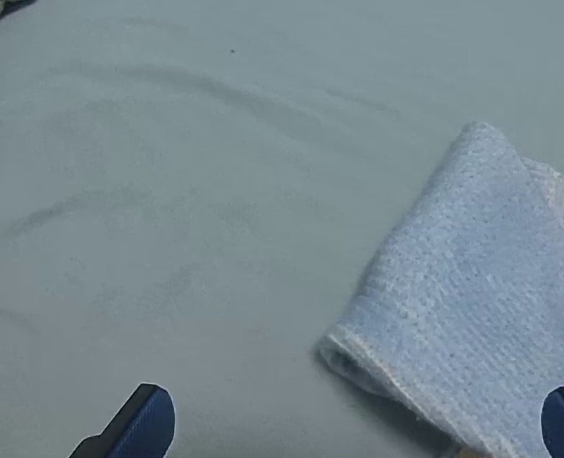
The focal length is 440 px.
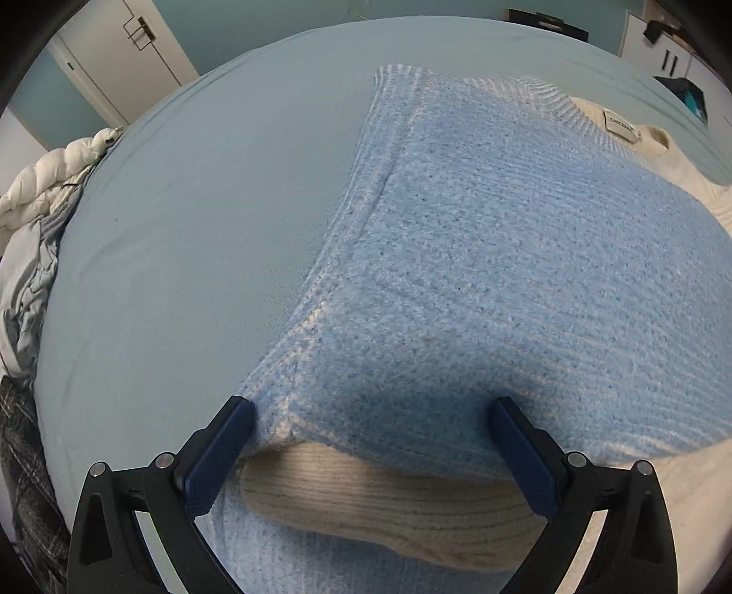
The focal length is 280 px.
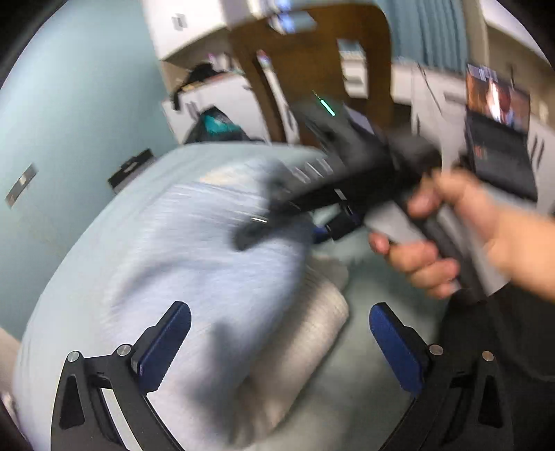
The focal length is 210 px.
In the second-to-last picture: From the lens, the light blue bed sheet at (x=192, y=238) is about 7.0 inches away.
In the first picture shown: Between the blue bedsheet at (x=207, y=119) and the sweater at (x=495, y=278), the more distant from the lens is the blue bedsheet.
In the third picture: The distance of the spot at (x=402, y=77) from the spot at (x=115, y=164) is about 74.9 inches.
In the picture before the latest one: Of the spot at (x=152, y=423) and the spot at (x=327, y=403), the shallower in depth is the spot at (x=327, y=403).
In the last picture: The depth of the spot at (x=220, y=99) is 44.6 inches.
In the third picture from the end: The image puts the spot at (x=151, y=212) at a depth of 11.8 inches.
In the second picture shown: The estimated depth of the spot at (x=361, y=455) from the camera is 4.0 inches.
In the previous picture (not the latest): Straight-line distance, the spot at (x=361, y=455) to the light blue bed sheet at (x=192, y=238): 7.5 inches.
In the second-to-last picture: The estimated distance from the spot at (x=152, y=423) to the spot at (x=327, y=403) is 5.6 inches.
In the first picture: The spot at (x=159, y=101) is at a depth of 13.7 inches.
